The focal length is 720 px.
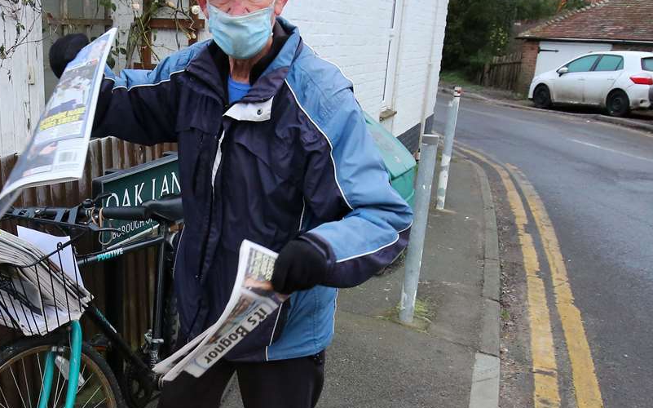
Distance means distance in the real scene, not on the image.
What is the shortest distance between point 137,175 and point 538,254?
206 inches

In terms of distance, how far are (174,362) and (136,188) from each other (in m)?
1.32

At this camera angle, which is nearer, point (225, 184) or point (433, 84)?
point (225, 184)

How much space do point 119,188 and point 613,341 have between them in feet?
12.7

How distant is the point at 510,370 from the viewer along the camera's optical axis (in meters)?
4.77

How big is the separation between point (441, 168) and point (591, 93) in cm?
1417

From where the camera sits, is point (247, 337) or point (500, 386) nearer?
point (247, 337)

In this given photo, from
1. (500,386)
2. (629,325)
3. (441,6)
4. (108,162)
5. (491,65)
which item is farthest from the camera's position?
(491,65)

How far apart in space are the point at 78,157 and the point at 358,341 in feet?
9.68

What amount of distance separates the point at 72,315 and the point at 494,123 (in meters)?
17.2

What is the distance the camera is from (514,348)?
5.12 m

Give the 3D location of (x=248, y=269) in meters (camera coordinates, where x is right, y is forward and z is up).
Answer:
(-0.20, 1.82, -0.17)

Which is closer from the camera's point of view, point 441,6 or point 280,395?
point 280,395

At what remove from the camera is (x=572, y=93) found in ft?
71.0

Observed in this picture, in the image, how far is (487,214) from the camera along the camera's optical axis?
8.65 meters

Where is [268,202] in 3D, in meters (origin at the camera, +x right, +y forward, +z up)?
(-0.18, 2.15, 0.00)

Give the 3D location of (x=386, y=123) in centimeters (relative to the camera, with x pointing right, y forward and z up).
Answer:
(72, 986, 104)

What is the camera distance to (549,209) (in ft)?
31.2

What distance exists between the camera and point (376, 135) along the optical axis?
504 centimetres

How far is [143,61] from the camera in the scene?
4.81 m

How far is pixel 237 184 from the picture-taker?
85.0 inches

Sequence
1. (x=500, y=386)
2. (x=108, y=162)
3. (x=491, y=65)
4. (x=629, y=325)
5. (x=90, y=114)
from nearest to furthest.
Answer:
(x=90, y=114) < (x=108, y=162) < (x=500, y=386) < (x=629, y=325) < (x=491, y=65)

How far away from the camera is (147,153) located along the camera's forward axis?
3885 millimetres
